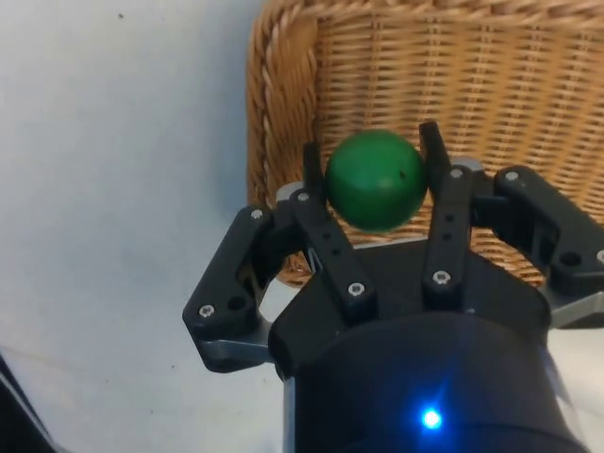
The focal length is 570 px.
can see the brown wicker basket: yes
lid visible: no
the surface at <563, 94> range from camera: 316 mm
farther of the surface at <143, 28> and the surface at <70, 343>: the surface at <70, 343>
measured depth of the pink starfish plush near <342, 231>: not visible
